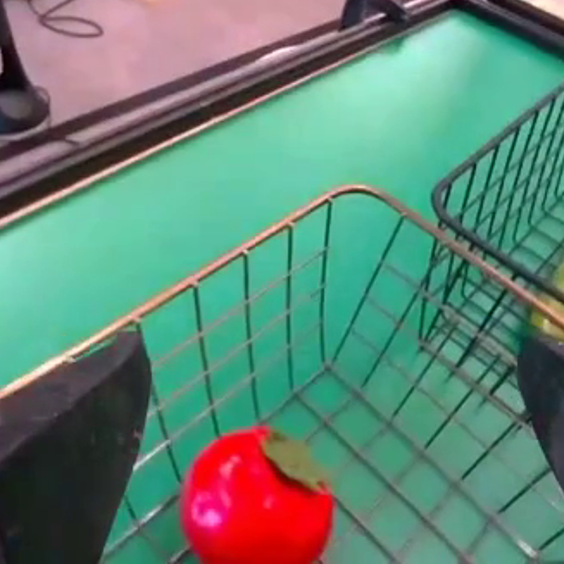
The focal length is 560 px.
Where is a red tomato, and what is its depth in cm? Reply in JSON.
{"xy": [252, 495], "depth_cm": 23.3}
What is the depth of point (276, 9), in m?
2.557
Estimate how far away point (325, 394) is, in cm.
34.5
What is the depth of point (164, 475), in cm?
30.2
